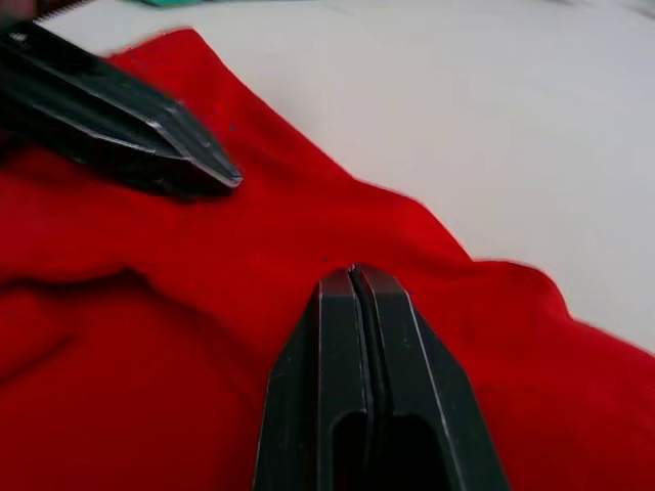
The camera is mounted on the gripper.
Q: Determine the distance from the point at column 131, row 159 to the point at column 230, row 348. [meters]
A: 0.071
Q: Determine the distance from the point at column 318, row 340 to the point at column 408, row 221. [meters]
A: 0.072
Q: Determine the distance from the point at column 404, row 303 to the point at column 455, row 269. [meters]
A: 0.050
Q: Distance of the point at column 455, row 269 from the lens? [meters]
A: 0.115
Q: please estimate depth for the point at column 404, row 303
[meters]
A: 0.071
